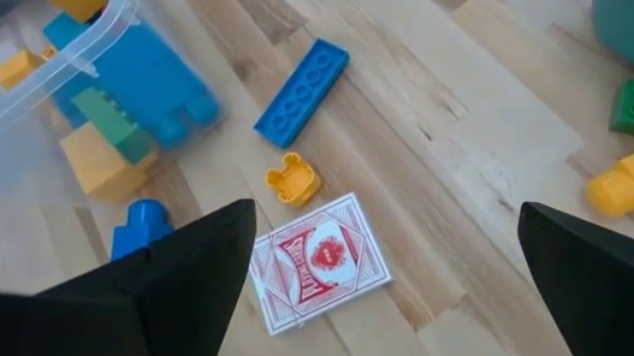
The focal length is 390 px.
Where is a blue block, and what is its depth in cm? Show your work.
Pixel: (278, 125)
Endpoints: (268, 140), (336, 46)
Apparent size = sqrt((336 - 268)**2 + (140 - 46)**2) = 116 px
Actual size ~ 9.8 cm
Distance from the camera = focal length * actual size / apparent size = 390 * 9.8 / 116 = 32.9 cm
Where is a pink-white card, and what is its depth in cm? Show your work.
Pixel: (319, 266)
Endpoints: (257, 291), (372, 236)
Apparent size = sqrt((372 - 257)**2 + (291 - 236)**2) = 127 px
Actual size ~ 9.0 cm
Distance from the camera = focal length * actual size / apparent size = 390 * 9.0 / 127 = 27.6 cm
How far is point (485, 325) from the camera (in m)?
0.251
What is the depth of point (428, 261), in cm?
27.1
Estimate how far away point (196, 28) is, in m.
0.390
